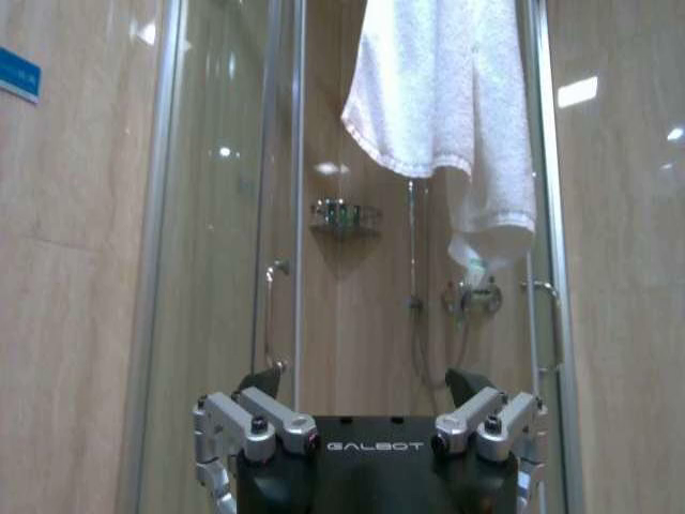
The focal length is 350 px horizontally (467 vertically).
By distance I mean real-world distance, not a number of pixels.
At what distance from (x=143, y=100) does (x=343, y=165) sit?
0.940 m

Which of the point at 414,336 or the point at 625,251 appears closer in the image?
the point at 625,251

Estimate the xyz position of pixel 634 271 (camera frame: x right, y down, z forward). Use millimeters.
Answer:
(854, 20, 1026)

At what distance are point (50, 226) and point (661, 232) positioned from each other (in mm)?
1567

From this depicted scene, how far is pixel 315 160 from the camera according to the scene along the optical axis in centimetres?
149.9

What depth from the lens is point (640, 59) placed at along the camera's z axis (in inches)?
43.19

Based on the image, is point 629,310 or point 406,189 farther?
point 406,189

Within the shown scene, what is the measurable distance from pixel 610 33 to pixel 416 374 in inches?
43.56

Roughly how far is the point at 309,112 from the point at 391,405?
3.187ft

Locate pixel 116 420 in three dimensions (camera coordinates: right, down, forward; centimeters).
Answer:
(-53.3, 27.4, 80.0)

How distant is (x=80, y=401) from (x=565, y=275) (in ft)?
4.225

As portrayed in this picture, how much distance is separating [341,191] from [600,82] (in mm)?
1033

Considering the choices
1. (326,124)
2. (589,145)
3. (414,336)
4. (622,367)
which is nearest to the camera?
(622,367)

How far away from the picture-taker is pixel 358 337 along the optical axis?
1.568 m

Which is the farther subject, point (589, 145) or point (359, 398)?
point (359, 398)

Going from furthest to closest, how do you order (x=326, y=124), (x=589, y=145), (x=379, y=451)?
(x=326, y=124) → (x=589, y=145) → (x=379, y=451)

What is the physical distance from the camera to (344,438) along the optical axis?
127 mm

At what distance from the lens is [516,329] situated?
46.94 inches

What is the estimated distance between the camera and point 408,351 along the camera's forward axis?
142.6 cm

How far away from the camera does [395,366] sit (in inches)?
57.02

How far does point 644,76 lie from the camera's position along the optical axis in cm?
108.5

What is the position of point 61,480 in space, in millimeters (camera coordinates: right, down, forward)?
(-588, 337, 715)

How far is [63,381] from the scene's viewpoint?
729 mm
